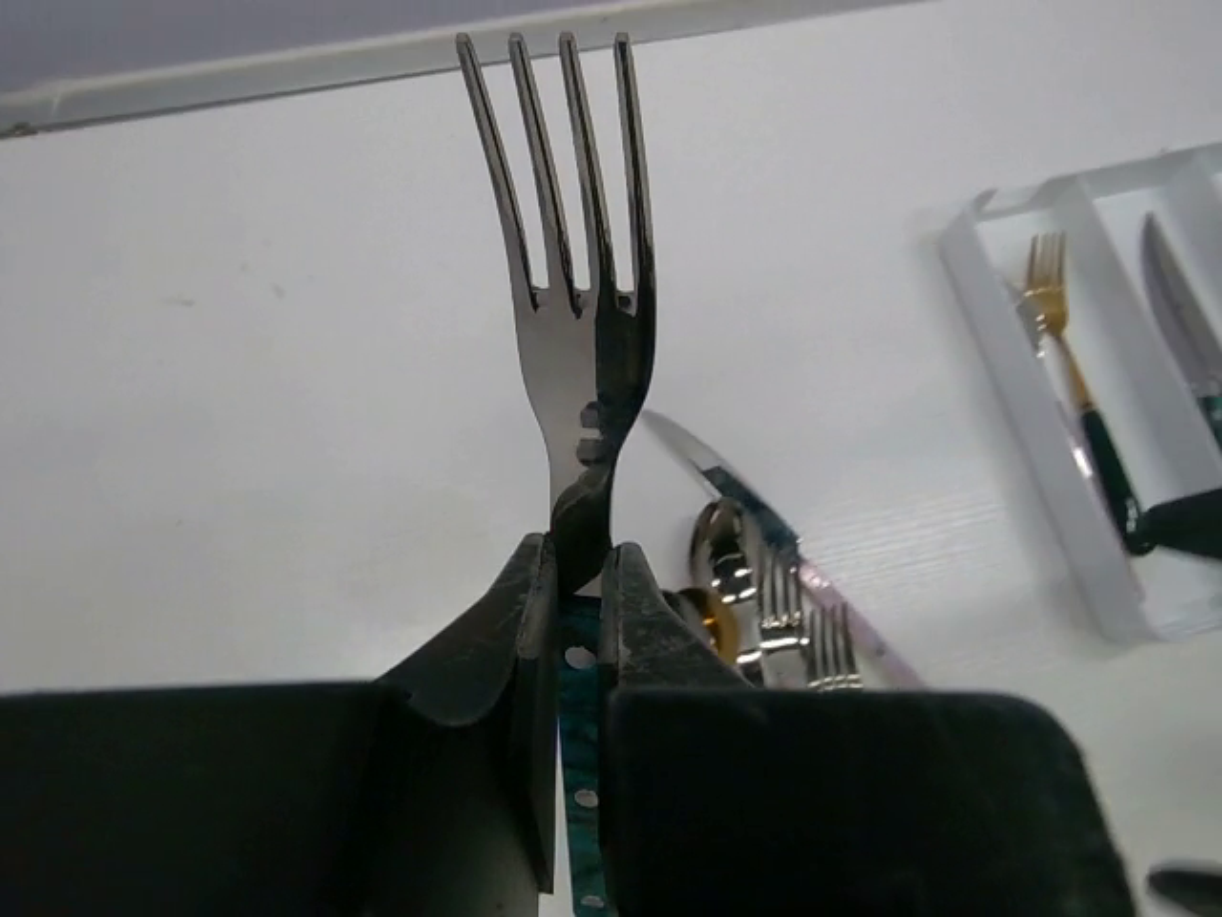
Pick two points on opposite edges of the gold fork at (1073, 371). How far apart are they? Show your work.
Physical size: about 19.0 cm
Edge pixels: (1036, 237), (1122, 543)
Apparent size = sqrt((1122 - 1036)^2 + (543 - 237)^2) = 318 px
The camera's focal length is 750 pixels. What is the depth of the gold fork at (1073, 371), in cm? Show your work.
Depth = focal length * physical size / apparent size = 750 * 19.0 / 318 = 44.8 cm
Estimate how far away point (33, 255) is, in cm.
41.6
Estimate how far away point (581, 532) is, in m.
0.136
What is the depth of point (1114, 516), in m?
0.400
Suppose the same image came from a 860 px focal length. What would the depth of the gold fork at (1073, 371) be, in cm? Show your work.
Depth = focal length * physical size / apparent size = 860 * 19.0 / 318 = 51.4 cm
